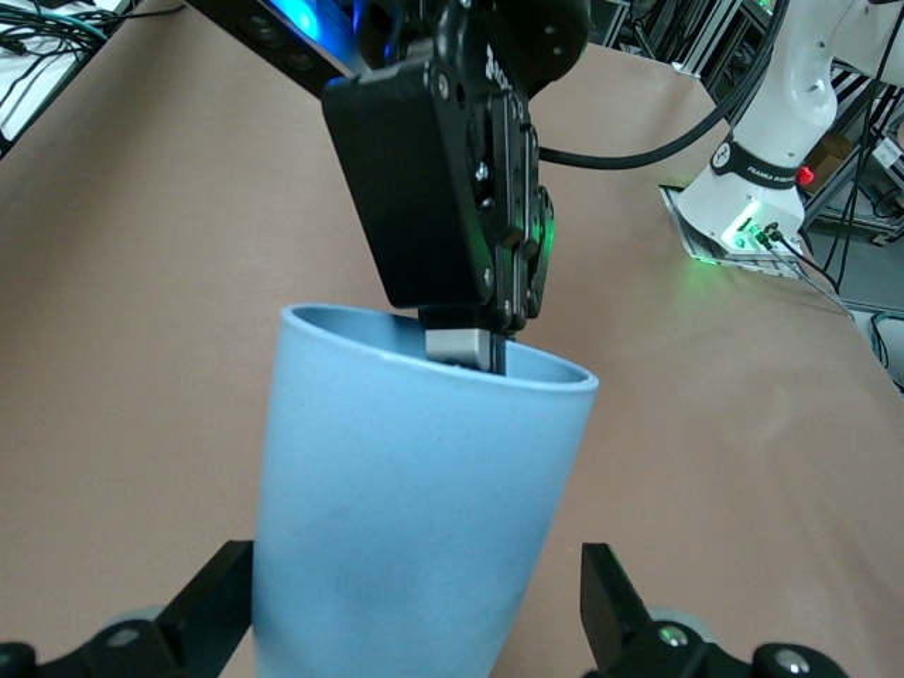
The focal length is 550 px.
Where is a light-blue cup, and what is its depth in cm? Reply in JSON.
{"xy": [413, 480], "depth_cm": 12.5}
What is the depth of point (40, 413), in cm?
46.0
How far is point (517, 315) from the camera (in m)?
0.189
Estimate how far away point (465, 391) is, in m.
0.122
